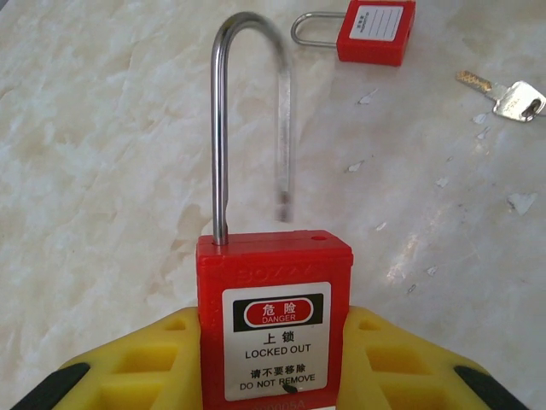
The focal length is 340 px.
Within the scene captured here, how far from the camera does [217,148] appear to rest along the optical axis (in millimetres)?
82

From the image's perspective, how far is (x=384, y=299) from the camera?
20.1 cm

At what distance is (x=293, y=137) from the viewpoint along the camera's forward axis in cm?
24.8

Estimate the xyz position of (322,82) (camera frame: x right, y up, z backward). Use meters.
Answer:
(0.041, 0.094, -0.252)

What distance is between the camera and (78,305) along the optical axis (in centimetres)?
27.2

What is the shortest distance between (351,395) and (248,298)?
0.029 metres

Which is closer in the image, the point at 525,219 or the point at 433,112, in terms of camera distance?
the point at 525,219

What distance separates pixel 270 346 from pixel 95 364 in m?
0.038

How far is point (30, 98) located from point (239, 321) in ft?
1.334

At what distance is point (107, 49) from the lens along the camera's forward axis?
0.343 m

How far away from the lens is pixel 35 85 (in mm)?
365

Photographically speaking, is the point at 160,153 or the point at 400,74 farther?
the point at 160,153

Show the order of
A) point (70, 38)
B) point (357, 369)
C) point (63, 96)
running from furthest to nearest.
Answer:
point (70, 38)
point (63, 96)
point (357, 369)

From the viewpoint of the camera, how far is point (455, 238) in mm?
197

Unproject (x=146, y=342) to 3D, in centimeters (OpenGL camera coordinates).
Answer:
(-2.6, -2.9, -7.1)

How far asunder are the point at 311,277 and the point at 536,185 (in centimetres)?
18.3

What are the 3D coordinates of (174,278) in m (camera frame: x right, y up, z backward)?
(-0.069, -0.053, -0.250)

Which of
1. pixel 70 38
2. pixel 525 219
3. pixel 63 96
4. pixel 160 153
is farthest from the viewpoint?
pixel 70 38

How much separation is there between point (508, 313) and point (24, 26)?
0.553 meters

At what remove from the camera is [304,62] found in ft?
0.858

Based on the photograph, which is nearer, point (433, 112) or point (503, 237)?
point (503, 237)

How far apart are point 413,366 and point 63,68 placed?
1.390 ft

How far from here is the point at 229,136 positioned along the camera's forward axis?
267 mm
